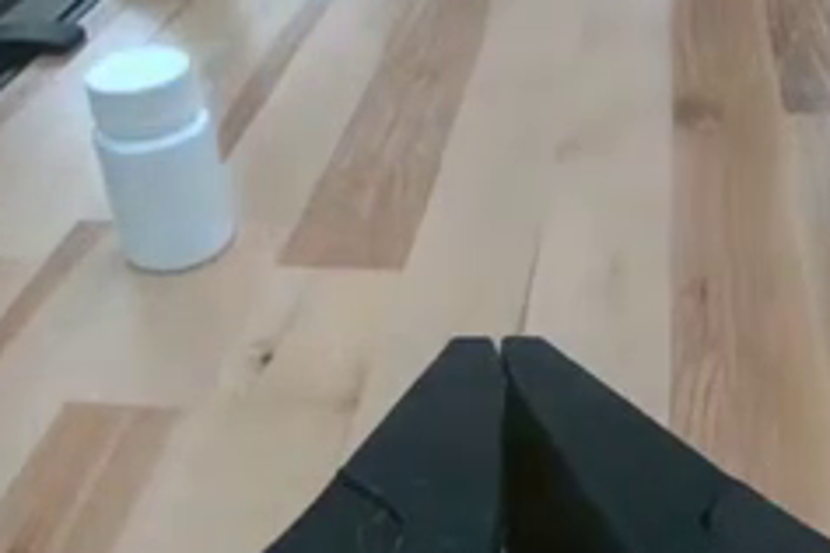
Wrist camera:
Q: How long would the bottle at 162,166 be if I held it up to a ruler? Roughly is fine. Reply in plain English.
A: Measured along its longest side, the bottle at 162,166 is about 8 centimetres.
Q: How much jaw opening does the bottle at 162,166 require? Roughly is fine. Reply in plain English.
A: The true width of the bottle at 162,166 is 4 centimetres.
